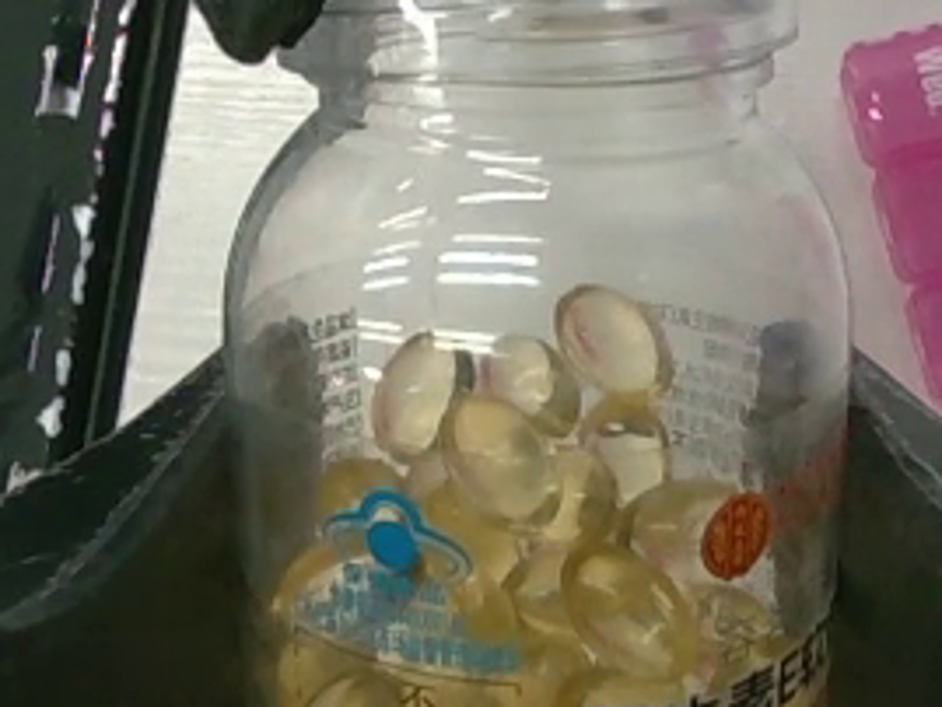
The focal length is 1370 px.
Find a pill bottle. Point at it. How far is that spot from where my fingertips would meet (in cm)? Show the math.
Where the fingertips would meet: pixel (543, 344), depth ≈ 14.9 cm
Pill bottle: pixel (541, 288), depth ≈ 9.2 cm
Ahead = object depth - fingertip depth = 9.2 - 14.9 = -5.7 cm
Right of the fingertips ≈ 0.1 cm
Down from the fingertips ≈ -1.0 cm
Total distance = √(ahead² + right² + down²) = √((-5.7)² + 0.1² + (-1.0)²) = 5.8 cm
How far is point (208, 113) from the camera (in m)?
0.347
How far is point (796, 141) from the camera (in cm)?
33.3
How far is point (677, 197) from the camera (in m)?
0.094
